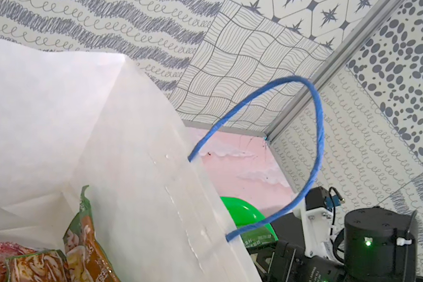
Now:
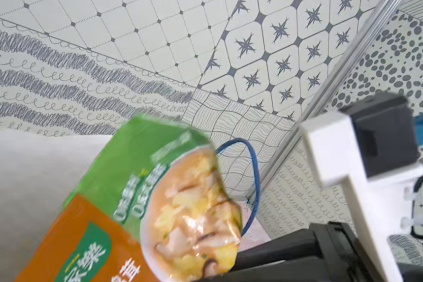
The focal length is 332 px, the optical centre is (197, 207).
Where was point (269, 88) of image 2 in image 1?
[311, 5]
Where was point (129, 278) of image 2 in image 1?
moved
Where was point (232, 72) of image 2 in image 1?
out of view
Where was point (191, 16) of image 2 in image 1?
out of view
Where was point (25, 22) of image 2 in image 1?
out of view
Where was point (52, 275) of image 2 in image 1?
moved
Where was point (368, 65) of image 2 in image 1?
out of view
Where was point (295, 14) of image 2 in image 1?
out of view
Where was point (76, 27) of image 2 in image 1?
out of view
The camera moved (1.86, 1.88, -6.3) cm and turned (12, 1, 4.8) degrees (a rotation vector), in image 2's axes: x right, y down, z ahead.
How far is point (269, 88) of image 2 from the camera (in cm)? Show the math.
Same point in image 1: (311, 5)
Lens distortion: small, but non-square pixels can throw off triangulation
Depth by eye ≈ 82.6 cm
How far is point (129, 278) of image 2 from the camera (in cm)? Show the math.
Same point in image 1: it moved, so can't triangulate
Depth by eye ≈ 18.8 cm
